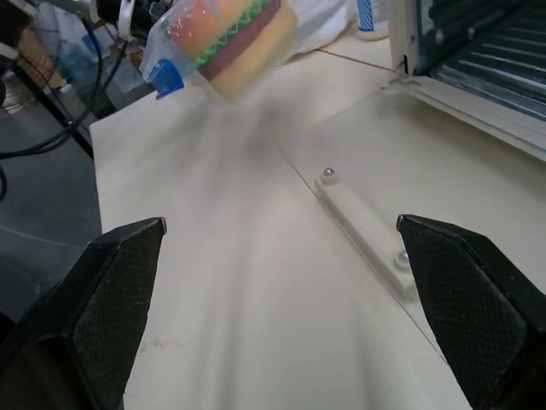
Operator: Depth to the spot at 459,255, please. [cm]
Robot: Roughly 7.2 cm.
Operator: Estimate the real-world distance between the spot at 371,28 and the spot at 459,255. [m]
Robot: Roughly 0.479 m.
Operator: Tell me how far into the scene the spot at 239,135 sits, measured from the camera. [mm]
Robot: Roughly 417 mm.
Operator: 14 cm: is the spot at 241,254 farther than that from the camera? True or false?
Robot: True.
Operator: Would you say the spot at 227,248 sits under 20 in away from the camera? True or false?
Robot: True.
